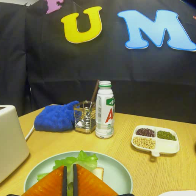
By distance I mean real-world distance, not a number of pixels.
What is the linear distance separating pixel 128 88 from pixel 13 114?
509mm

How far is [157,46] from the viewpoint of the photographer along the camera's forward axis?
482mm

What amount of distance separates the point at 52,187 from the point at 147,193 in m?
0.207

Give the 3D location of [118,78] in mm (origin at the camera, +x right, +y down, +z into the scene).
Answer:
(106, -112, 613)

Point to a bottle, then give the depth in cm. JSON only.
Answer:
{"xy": [106, 110], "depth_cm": 37.5}

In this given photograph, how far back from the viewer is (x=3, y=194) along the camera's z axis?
110 millimetres

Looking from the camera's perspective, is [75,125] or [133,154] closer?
[133,154]

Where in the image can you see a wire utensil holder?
(85, 117)

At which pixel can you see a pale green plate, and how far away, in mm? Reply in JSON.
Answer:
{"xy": [118, 173], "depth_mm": 208}

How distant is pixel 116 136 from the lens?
40.8cm

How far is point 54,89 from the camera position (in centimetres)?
83.4

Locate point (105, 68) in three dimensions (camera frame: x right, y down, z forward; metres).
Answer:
(0.044, -0.176, 0.638)

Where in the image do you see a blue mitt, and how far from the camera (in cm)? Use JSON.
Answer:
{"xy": [57, 117], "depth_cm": 43.8}

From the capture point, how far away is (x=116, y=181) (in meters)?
0.191

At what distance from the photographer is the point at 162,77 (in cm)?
50.9

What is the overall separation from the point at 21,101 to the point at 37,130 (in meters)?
0.677

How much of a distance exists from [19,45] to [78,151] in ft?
3.656

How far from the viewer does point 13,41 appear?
0.795 meters

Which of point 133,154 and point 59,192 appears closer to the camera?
point 59,192

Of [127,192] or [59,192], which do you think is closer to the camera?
[59,192]

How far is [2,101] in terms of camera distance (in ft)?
2.517
